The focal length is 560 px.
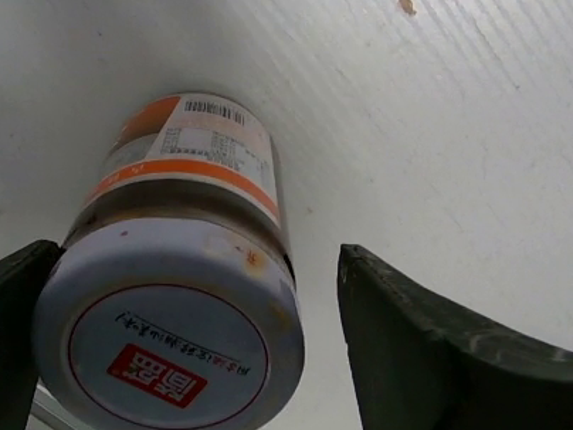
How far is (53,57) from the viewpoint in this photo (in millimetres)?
177

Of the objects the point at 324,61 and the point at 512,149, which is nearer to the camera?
the point at 324,61

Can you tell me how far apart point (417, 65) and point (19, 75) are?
0.135m

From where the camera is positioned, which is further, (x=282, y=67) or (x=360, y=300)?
(x=282, y=67)

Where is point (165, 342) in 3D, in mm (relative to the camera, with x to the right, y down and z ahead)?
(-25, 27, 115)

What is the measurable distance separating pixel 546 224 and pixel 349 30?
11.1 cm

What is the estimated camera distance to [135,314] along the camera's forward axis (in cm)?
11.1

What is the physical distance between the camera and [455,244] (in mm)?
229

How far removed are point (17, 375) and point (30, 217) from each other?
0.356 ft

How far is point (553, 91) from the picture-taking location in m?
0.199

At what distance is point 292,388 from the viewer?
125 millimetres

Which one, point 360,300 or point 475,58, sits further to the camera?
point 475,58

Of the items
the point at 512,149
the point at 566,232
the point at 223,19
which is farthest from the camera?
the point at 566,232

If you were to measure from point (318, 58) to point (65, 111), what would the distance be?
0.089 meters

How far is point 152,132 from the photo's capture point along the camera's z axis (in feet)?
0.500

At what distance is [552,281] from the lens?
242 mm

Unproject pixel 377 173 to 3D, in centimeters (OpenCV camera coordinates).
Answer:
(3.3, -1.5, 21.0)

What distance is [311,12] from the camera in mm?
177

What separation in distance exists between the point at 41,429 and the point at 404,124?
0.232m

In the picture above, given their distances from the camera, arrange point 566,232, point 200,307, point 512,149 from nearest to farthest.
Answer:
point 200,307
point 512,149
point 566,232

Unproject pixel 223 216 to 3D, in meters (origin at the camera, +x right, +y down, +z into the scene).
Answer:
(-0.014, 0.000, 0.121)

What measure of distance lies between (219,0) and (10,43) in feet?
0.233

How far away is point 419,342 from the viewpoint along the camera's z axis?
0.299 ft
